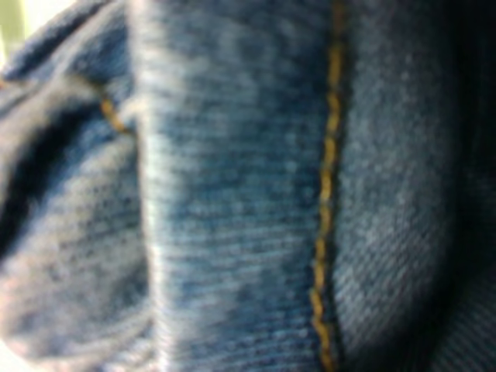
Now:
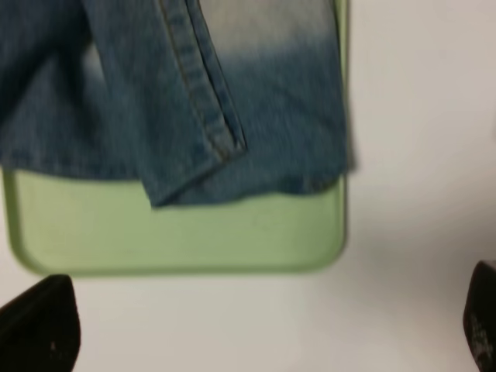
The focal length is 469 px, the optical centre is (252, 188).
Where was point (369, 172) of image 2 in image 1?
out of view
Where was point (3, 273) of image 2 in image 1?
out of view
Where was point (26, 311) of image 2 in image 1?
on the gripper
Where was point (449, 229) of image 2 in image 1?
out of view
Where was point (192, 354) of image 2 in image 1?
out of view
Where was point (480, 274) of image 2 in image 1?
on the gripper
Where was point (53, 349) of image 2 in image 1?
on the gripper
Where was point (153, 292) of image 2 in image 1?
out of view
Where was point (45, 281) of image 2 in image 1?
on the gripper
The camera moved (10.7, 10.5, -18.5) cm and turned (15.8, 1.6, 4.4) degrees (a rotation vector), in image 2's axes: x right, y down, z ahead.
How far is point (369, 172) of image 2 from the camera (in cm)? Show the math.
In image 1: out of view, so can't triangulate
Depth ≈ 35.4 cm
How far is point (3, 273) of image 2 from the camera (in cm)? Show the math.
In image 1: out of view, so can't triangulate
Depth ≈ 38.2 cm
